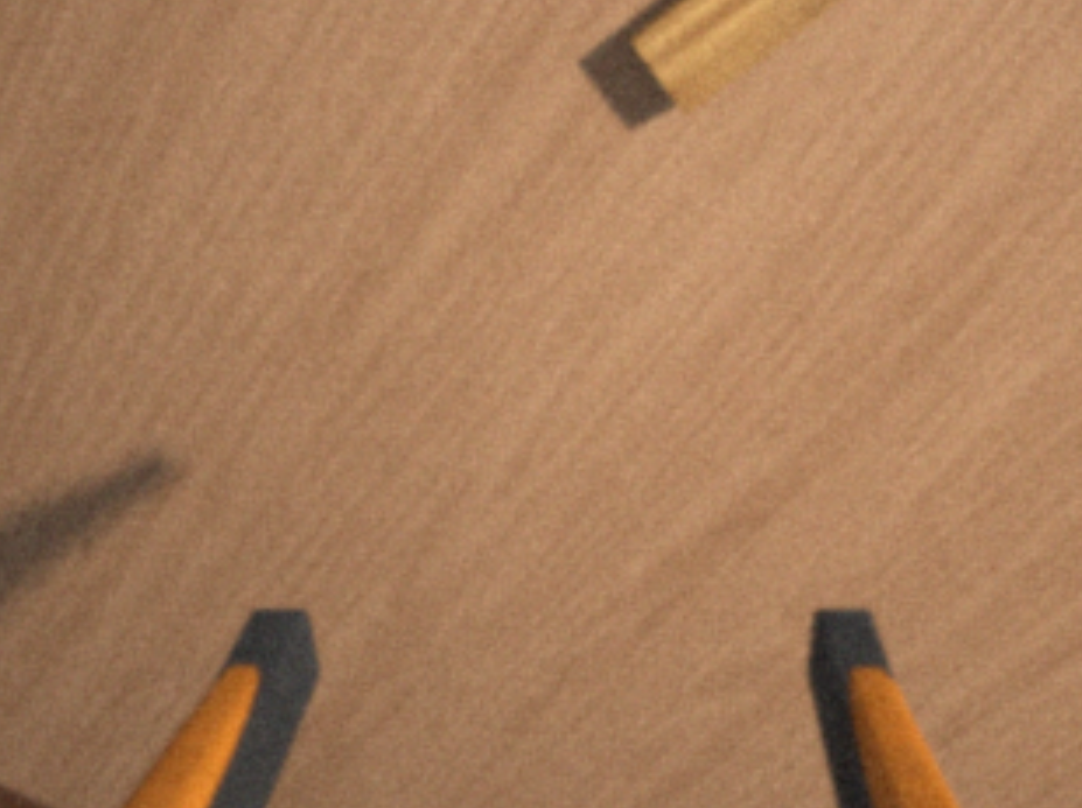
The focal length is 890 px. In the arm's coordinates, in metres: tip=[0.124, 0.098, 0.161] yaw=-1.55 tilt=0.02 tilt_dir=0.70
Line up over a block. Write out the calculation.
Block: at (737, 15)
Going straight down, the gripper lands at: (613, 187)
Gap right in the picture ≈ 0.039 m
Gap up in the picture ≈ 0.061 m
Picture right, in the arm's axes = (cos(yaw), sin(yaw)) = (cos(-1.55), sin(-1.55)) = (0.021, -1.000)
Picture up, in the arm's axes = (-sin(yaw), cos(yaw)) = (1.000, 0.021)
Move = gap right · picture right + gap up · picture up = 0.039 · (0.021, -1.000) + 0.061 · (1.000, 0.021) = (0.062, -0.038) m
Target = tip + move = (0.124, 0.098) + (0.062, -0.038) = (0.186, 0.060) m
Distance to move = √(0.062² + (-0.038)²) = 0.073 m
Already lined up (within 0.02 m)? 0.073 ≥ 0.02, so no
